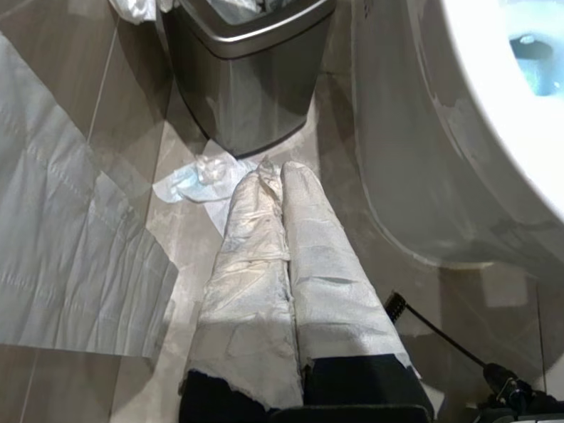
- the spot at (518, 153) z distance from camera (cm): 33.0
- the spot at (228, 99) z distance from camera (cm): 61.9
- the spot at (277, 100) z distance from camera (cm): 65.4
